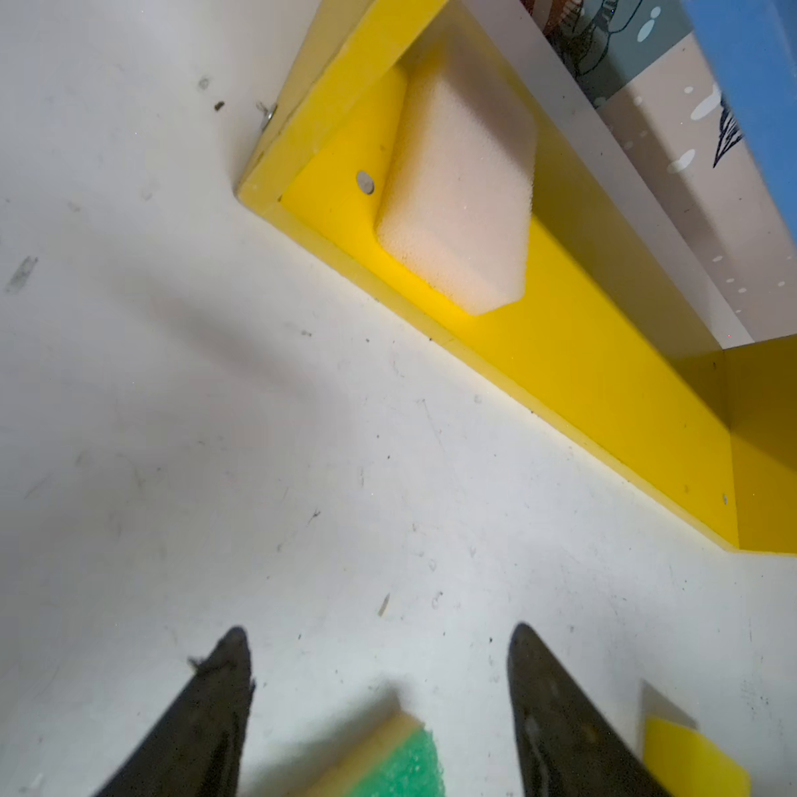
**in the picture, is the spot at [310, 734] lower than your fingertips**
Yes.

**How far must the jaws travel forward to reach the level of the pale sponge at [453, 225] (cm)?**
Still 14.0 cm.

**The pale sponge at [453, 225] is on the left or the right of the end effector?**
Confirmed: right.

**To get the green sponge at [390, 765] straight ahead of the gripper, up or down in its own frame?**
You'd move down.

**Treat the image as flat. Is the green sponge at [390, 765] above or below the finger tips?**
In the image, the green sponge at [390, 765] is below the finger tips.

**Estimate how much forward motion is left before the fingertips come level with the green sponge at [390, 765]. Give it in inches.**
0.8 in along the approach axis.

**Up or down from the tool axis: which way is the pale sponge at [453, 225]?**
Move up.

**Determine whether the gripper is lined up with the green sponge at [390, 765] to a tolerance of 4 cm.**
No

